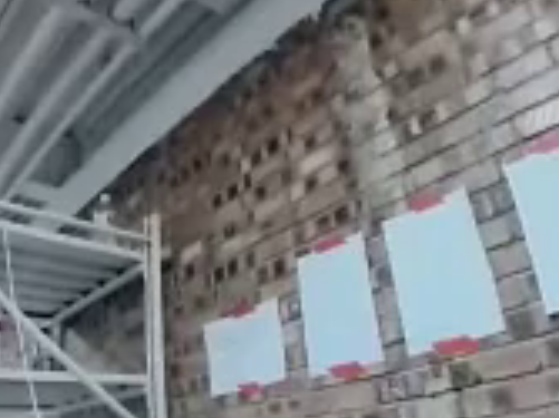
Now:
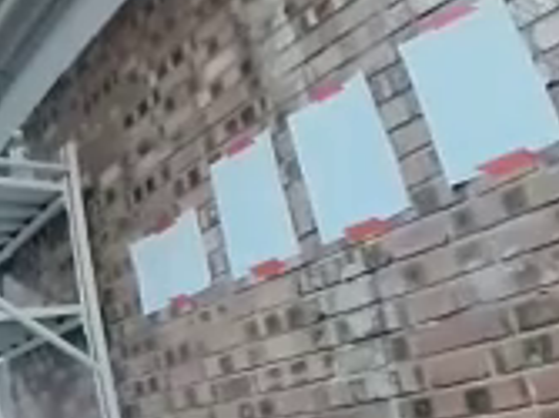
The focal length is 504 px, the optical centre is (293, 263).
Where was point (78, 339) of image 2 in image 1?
[139, 409]
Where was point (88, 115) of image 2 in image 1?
[176, 189]
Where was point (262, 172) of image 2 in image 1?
[352, 273]
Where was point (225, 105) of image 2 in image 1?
[319, 201]
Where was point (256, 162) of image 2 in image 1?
[346, 262]
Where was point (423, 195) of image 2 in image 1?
[518, 320]
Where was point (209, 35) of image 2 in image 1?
[307, 130]
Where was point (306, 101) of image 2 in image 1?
[403, 210]
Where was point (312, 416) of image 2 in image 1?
out of view
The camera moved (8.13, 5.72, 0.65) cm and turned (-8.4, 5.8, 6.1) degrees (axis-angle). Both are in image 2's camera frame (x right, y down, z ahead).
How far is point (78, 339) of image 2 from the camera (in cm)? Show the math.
In image 1: (139, 409)
Lens distortion: too large to triangulate
Estimated depth ≈ 162.6 cm
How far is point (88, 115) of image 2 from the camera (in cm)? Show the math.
In image 1: (176, 189)
Lens distortion: too large to triangulate
Estimated depth ≈ 164.3 cm
